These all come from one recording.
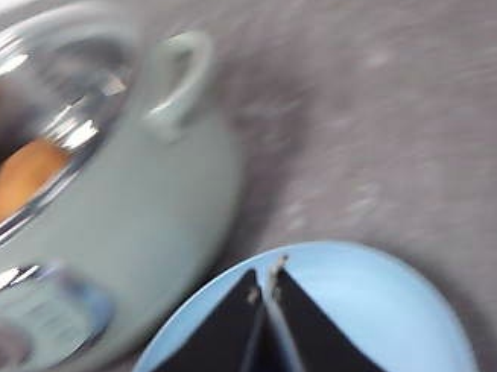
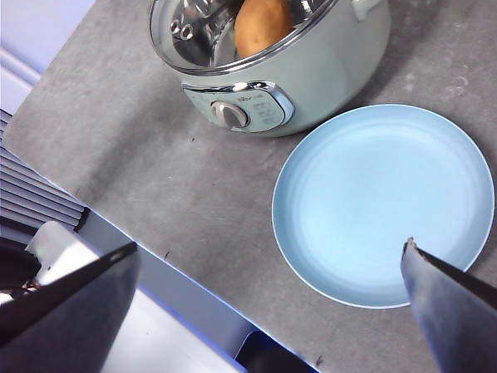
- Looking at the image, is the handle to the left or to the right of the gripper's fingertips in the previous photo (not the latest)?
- left
